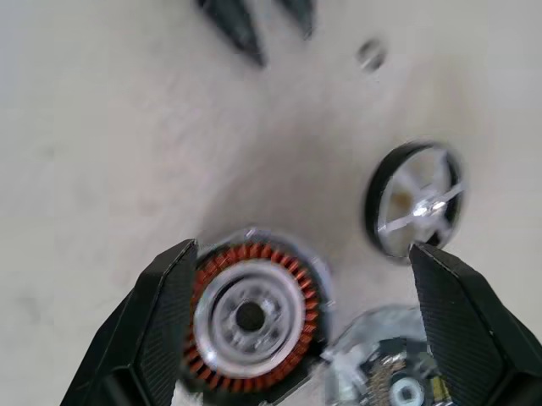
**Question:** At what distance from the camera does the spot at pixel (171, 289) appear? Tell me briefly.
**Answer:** The spot at pixel (171, 289) sits 7.9 centimetres from the camera.

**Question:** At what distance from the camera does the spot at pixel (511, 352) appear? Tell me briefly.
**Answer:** The spot at pixel (511, 352) sits 6.2 centimetres from the camera.

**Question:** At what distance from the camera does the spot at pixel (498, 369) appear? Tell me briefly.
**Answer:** The spot at pixel (498, 369) sits 6.3 centimetres from the camera.

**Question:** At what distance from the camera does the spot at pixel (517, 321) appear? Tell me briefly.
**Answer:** The spot at pixel (517, 321) sits 6.9 centimetres from the camera.

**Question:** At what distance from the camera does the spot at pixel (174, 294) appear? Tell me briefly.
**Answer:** The spot at pixel (174, 294) sits 8.2 centimetres from the camera.

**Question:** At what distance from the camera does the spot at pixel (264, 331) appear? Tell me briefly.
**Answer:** The spot at pixel (264, 331) sits 17.8 centimetres from the camera.

